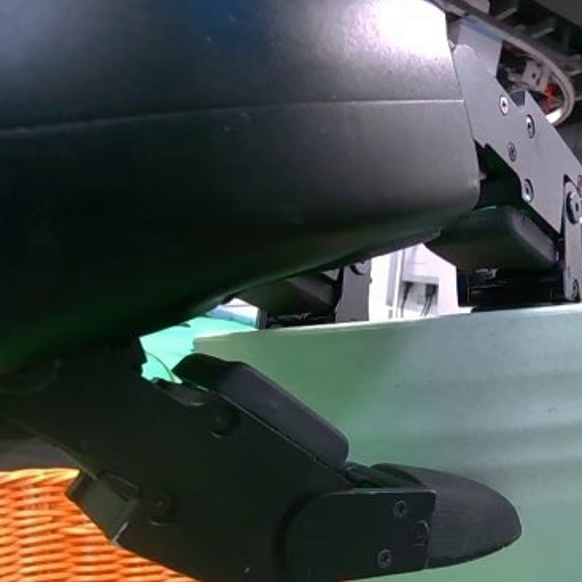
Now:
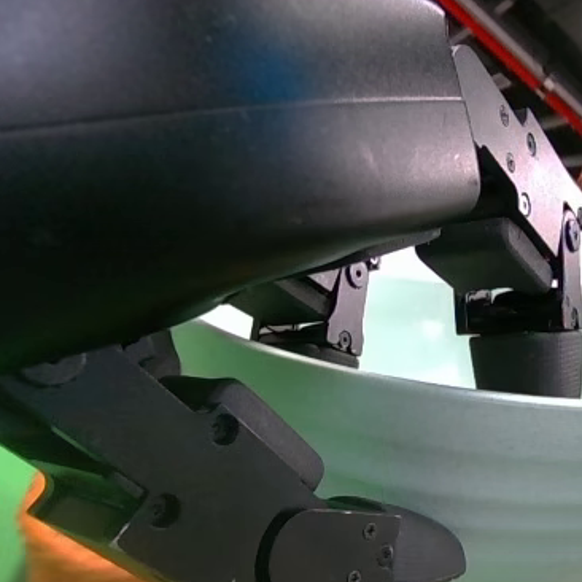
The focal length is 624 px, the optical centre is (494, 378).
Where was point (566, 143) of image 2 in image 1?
hidden
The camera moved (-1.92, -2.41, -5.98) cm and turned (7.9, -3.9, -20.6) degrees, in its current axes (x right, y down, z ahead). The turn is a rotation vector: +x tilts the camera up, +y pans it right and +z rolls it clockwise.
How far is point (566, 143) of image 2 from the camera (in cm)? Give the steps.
Same point in image 1: hidden, so can't triangulate
Depth by eye: about 492.2 cm
